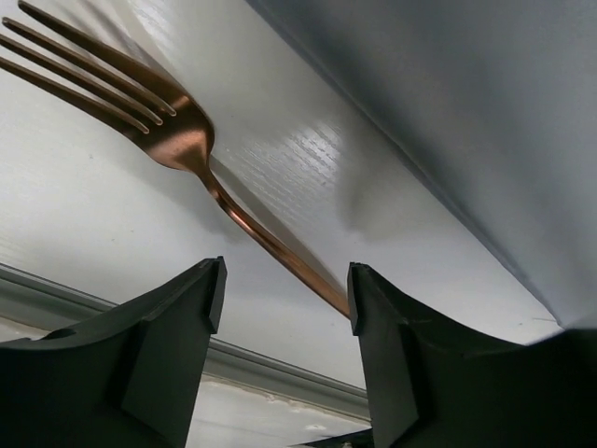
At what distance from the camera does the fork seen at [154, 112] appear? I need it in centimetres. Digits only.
11.2
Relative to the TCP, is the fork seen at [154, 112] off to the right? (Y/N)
N
